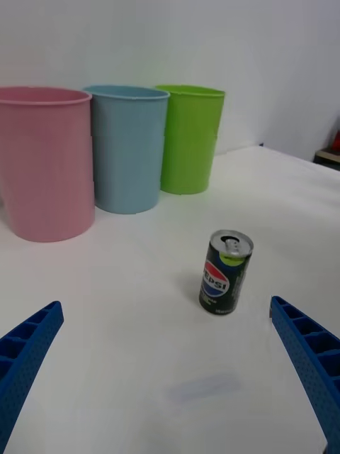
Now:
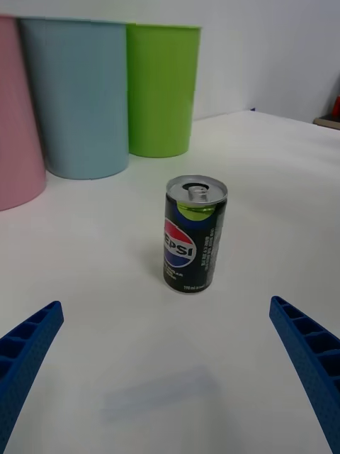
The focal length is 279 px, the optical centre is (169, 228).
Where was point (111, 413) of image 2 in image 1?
[175, 397]
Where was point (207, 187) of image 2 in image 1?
[238, 240]
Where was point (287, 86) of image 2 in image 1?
[293, 124]
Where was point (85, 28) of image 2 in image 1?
[140, 104]
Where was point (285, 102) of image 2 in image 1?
[290, 138]
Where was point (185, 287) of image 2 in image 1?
[216, 310]
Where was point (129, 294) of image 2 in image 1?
[175, 314]
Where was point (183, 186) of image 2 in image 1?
[221, 238]
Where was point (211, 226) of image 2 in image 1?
[241, 270]
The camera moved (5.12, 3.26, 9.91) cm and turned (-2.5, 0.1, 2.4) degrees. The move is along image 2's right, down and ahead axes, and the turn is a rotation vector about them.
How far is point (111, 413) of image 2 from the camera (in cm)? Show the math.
Match in image 1: (175, 397)
Lens distortion: small
Without the rotation = (175, 397) rotated by (2.5, -0.1, -2.4) degrees = (181, 380)
Disparity in x = 181 - 111 = 70 px
Pixels from centre = 181 - 169 = 12 px
Depth = (focal length * move right - pixels from centre * move ahead) / disparity = (279 * 5.12 - 12 * 9.91) / 70 = (1428.48 - 118.92) / 70 = 1309.56 / 70 = 18.7 cm
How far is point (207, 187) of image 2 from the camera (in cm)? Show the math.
Match in image 1: (238, 240)
Lens distortion: small
Without the rotation = (238, 240) rotated by (2.5, -0.1, -2.4) degrees = (238, 225)
Disparity in y = 225 - 187 = 38 px
Pixels from centre = 225 - 228 = -3 px
Depth = (focal length * move down - pixels from centre * move ahead) / disparity = (279 * 3.26 - (-3) * 9.91) / 38 = (909.54 - (-29.73)) / 38 = 939.27 / 38 = 24.7 cm
